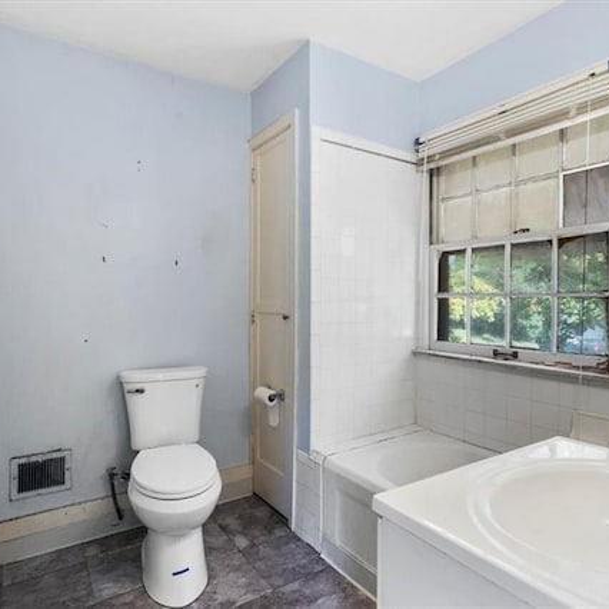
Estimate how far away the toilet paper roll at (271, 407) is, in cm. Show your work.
Edges: (258, 386), (278, 425)
Actual span ~ 23.5 cm
Apparent span = sqrt((278 - 258)**2 + (425 - 386)**2) = 44 px
Focal length ~ 440 px
Distance = focal length * actual span / apparent span = 440 * 23.5 / 44 = 235.0 cm
